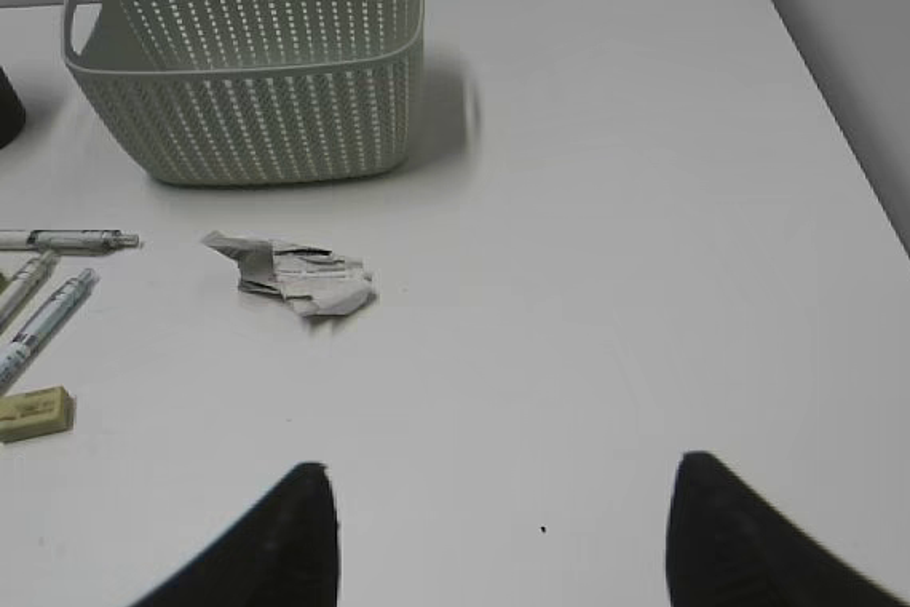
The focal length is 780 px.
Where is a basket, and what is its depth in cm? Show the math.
Position in the image: (217, 91)
Endpoints: (85, 92), (417, 92)
Apparent size = 417 − 85 = 332 px
True size ≈ 18.6 cm
Distance from the camera = focal length × true size ÷ apparent size = 780 × 18.6 ÷ 332 = 43.7 cm
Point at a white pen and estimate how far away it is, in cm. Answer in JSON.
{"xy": [43, 323], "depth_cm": 42.8}
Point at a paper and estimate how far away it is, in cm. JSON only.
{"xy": [324, 283], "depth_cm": 43.9}
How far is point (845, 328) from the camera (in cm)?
42.8
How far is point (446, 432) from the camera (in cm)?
39.0
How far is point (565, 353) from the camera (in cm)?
41.9
